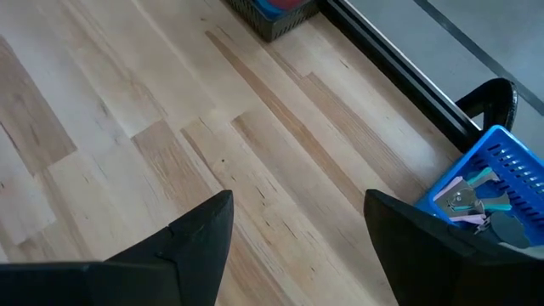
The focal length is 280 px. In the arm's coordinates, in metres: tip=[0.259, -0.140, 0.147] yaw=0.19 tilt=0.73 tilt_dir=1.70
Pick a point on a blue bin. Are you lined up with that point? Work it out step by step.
Blue bin: pixel (497, 152)
Spot straight below the gripper: (278, 233)
Gap right in the image ≈ 0.213 m
Gap up in the image ≈ 0.074 m
Image right, in the arm's axes = (cos(yaw), sin(yaw)) = (cos(0.19), sin(0.19)) = (0.982, 0.189)
Image up, in the arm's axes = (-sin(yaw), cos(yaw)) = (-0.189, 0.982)
Move = gap right × image right + gap up × image up = 0.213 × (0.982, 0.189) + 0.074 × (-0.189, 0.982) = (0.195, 0.113) m
Goal = tip + move = (0.259, -0.140) + (0.195, 0.113) = (0.454, -0.027) m
Length of the move = √(0.195² + 0.113²) = 0.225 m
Lined up (within 0.02 m)? 0.225 ≥ 0.02, so no
